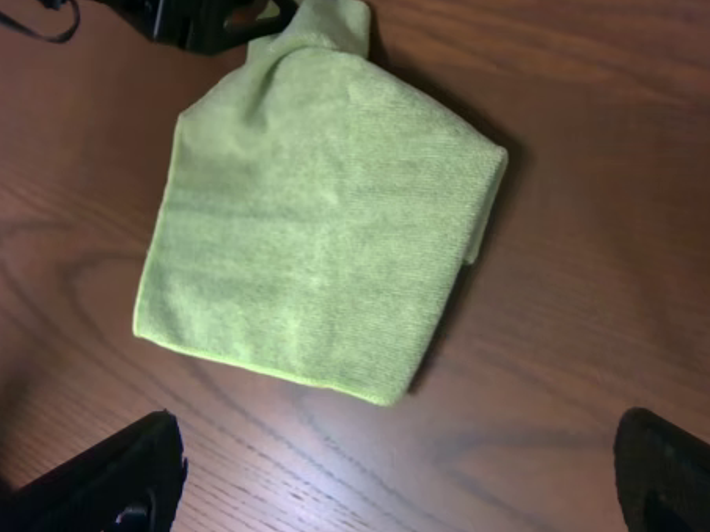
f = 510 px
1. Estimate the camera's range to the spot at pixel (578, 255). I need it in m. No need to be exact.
0.27
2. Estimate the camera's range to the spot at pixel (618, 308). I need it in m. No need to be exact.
0.26
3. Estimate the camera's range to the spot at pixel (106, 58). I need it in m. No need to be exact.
0.43
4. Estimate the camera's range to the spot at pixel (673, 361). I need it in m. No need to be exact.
0.25
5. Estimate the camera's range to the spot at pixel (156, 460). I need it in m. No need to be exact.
0.09
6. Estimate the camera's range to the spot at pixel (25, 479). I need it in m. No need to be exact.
0.38
